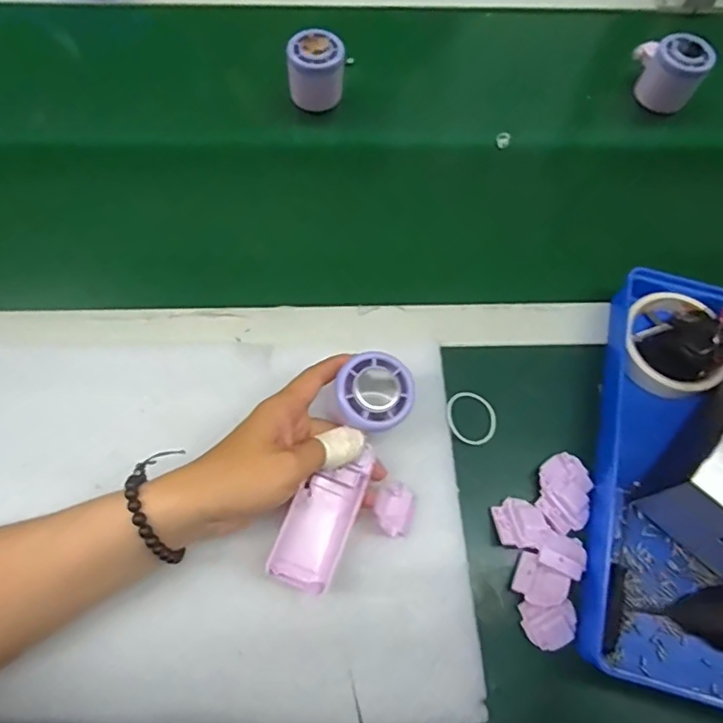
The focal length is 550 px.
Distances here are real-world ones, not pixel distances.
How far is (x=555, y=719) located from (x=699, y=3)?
31.18 inches

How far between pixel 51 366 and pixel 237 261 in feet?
1.821

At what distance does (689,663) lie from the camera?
0.381 m

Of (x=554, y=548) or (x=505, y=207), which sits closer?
(x=554, y=548)

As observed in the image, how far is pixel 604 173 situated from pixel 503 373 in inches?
13.06

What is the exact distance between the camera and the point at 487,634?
38.8 centimetres

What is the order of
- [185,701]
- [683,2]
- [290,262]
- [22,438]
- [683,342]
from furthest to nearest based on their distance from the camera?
[290,262] > [683,2] > [683,342] > [22,438] > [185,701]

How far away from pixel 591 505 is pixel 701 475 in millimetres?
87

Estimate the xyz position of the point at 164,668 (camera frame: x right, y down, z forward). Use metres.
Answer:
(-0.136, 0.213, 0.371)

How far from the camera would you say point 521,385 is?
463 millimetres

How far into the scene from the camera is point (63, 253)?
943 mm

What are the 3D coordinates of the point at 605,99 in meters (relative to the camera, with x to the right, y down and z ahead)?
(0.279, -0.300, 0.642)

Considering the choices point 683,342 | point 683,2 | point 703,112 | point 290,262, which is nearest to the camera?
point 683,342

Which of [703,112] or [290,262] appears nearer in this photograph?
[703,112]

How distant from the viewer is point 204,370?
0.447 metres

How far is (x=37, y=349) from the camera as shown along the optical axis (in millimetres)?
443

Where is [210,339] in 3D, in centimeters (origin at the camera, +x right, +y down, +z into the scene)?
(-12.8, -1.9, 46.1)

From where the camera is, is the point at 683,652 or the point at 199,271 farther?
the point at 199,271

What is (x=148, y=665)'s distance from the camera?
0.370 meters

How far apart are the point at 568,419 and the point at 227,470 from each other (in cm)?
28.0

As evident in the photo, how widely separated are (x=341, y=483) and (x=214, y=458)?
0.092 meters

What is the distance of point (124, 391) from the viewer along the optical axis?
0.433m

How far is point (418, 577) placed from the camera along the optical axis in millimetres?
392
